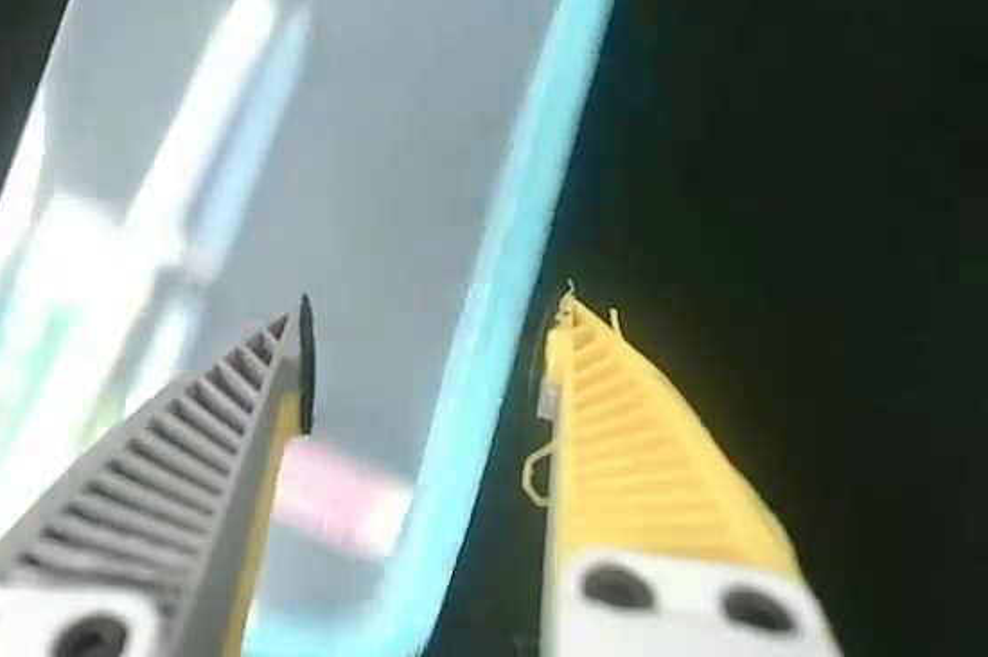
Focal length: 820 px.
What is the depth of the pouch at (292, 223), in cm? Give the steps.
Actual size ≈ 14.8 cm
Endpoints: (17, 148), (530, 288)
Size in pixels = √((530 − 17)² + (288 − 148)²) = 532 px
Distance from the camera = focal length × actual size / size in pixels = 820 × 14.8 / 532 = 22.8 cm
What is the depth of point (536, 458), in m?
0.208
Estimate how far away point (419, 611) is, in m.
0.201
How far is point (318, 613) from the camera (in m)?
0.201
